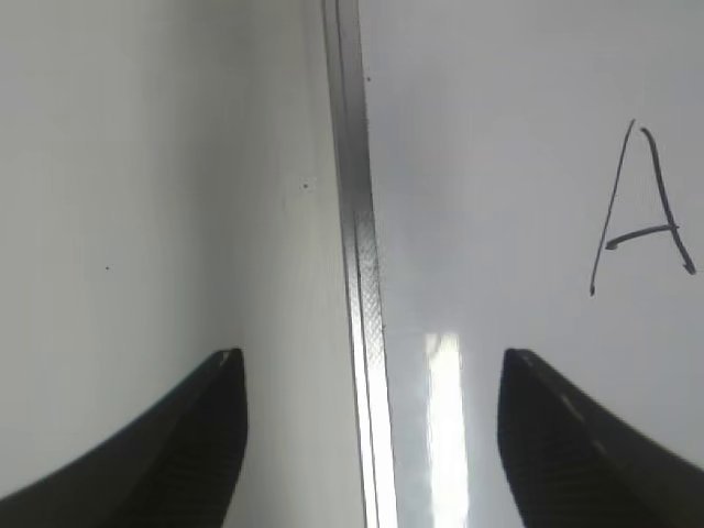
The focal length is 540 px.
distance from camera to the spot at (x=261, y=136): 0.292 metres
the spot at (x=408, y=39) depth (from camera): 0.284 metres
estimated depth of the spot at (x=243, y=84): 0.291 metres
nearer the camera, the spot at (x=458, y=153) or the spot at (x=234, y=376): The spot at (x=234, y=376)
